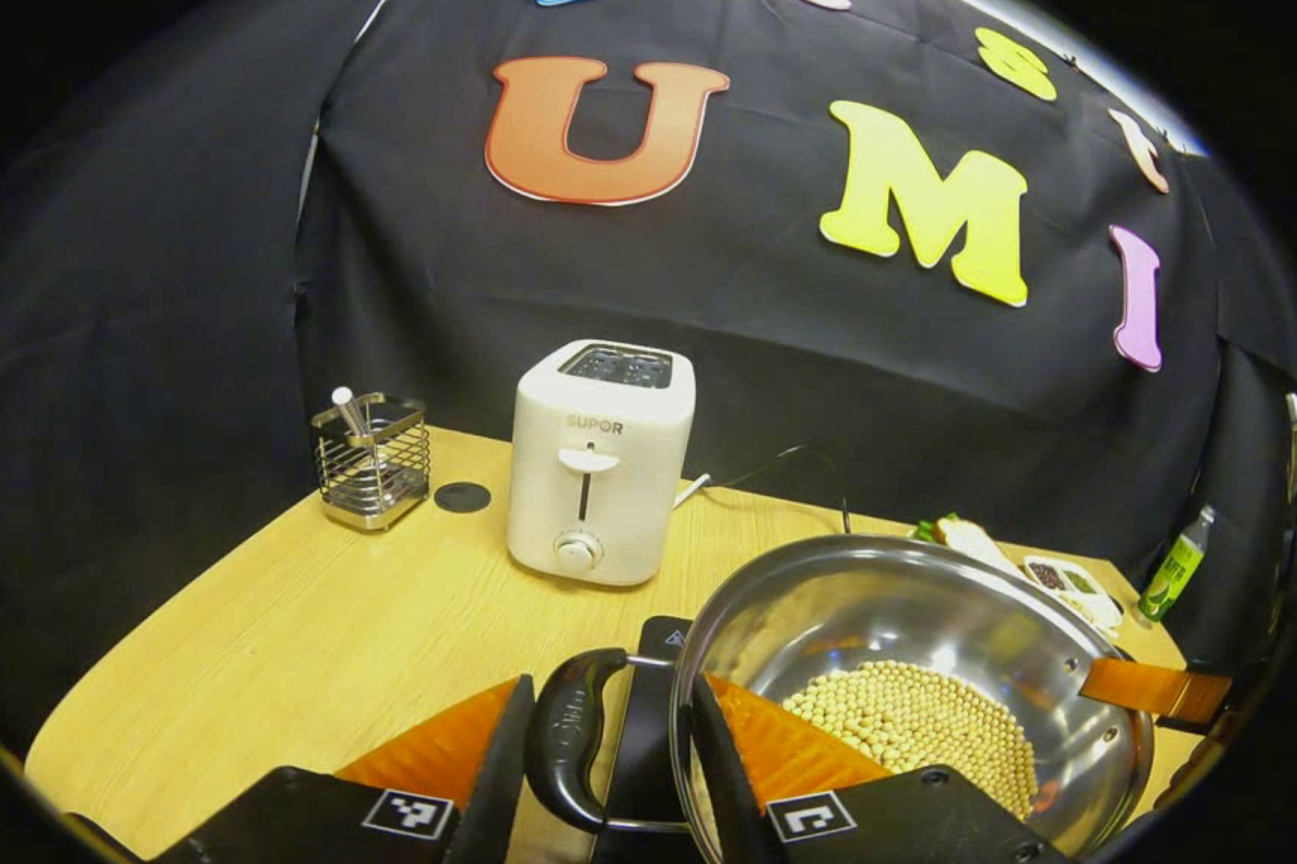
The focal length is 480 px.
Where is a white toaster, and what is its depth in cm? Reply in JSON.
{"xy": [607, 395], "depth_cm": 28.5}
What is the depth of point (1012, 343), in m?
0.499
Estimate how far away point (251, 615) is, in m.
0.229
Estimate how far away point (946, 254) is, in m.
0.476
